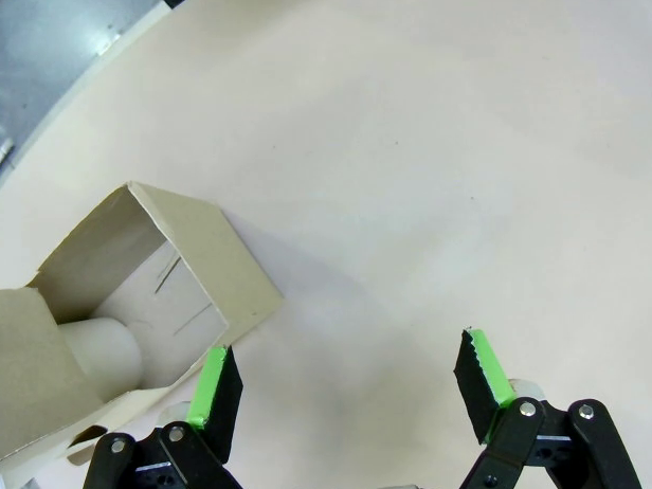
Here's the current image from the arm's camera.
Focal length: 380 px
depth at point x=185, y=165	25.8 centimetres
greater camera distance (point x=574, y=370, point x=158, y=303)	point x=158, y=303
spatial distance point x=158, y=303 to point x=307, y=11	24.2 centimetres
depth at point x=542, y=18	22.7 centimetres
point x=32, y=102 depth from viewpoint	140.5 centimetres
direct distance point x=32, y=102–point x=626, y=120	214.0 centimetres
